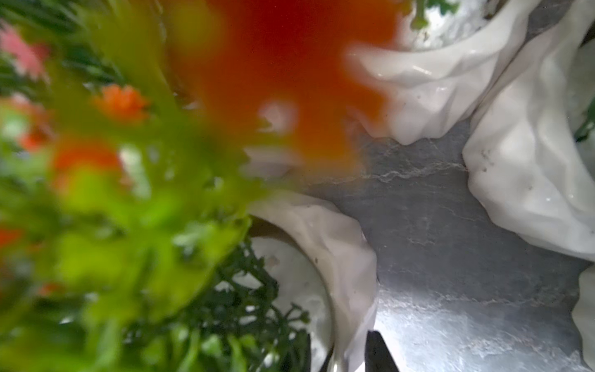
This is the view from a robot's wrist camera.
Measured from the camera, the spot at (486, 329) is 134 mm away.
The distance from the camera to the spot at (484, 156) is 108 mm.
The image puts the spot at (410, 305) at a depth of 148 mm.
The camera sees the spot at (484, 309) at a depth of 135 mm.
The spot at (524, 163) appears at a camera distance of 84 mm.
